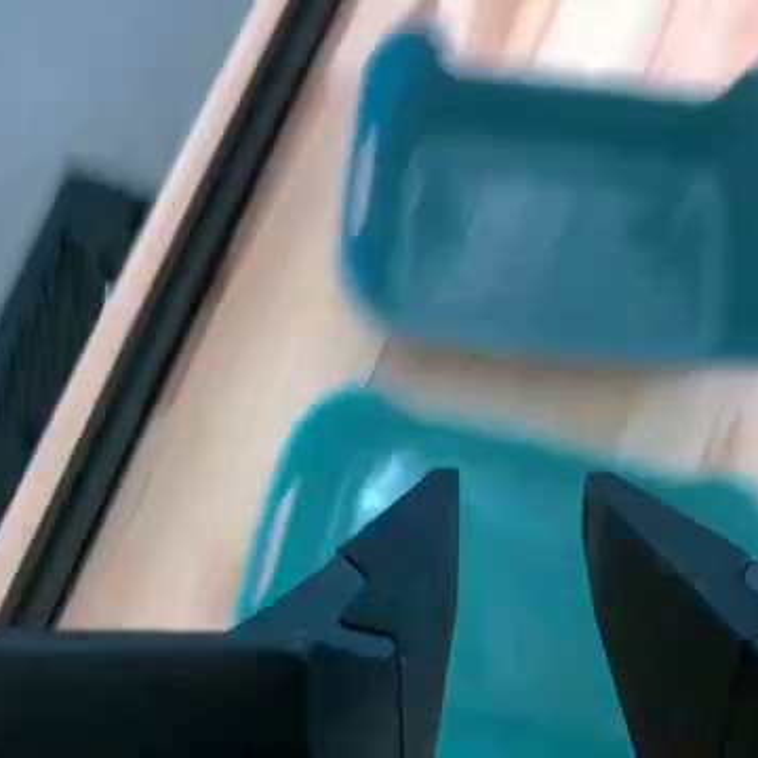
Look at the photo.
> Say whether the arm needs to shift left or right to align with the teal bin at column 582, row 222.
right
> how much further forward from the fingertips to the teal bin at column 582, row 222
27.7 cm
